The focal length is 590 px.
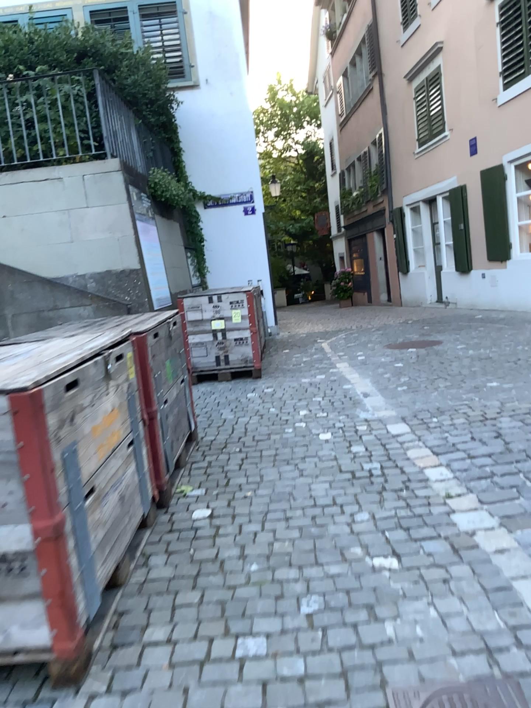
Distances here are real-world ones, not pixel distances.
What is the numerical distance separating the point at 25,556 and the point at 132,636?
0.54 meters

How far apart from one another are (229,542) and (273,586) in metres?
0.44

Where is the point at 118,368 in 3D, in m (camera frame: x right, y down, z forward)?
(-0.62, 0.09, 2.49)

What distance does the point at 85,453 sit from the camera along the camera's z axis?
6.70ft

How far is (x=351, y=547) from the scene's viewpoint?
248cm

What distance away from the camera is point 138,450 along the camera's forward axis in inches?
110

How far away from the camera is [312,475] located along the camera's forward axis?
11.0ft

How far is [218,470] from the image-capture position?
3584 mm

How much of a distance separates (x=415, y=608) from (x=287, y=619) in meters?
0.44

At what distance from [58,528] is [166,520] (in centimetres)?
126

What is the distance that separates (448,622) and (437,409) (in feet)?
8.37

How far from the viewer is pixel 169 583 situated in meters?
2.33

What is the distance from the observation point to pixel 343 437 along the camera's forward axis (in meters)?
3.97

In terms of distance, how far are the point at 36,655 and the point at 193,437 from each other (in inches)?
97.5

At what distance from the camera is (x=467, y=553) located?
2328 millimetres

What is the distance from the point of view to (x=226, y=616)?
6.84 ft

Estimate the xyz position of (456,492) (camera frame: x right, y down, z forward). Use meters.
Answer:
(0.95, 0.72, 2.88)

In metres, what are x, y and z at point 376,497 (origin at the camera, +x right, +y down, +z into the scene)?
(0.56, 0.76, 2.94)
